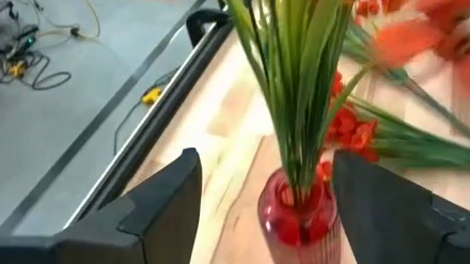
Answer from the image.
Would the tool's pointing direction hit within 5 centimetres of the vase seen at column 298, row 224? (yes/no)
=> No.
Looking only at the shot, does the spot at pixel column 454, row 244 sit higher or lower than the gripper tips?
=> Lower.
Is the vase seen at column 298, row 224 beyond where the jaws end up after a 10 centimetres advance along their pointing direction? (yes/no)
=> No.
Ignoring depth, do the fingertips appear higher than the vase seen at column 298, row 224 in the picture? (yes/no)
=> Yes.
